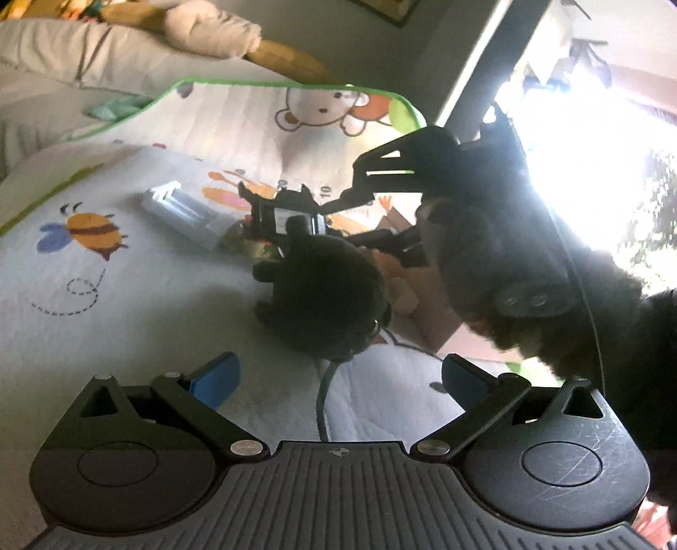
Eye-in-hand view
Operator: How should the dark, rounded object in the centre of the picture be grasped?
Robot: Close the jaws gently around its rounded body, keeping clear of the nearby cable.
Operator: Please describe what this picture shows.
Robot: A black gripper is in the foreground, facing a dark, rounded soft object on a pale mat with cartoon prints, while another dark mechanical device stands on the right in front of a bright window.
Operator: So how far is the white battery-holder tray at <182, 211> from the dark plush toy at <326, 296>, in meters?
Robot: 0.155
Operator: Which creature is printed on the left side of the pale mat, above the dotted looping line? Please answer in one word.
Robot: Bee
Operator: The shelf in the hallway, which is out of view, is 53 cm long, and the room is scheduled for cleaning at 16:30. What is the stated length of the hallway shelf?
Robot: It is 53 cm.
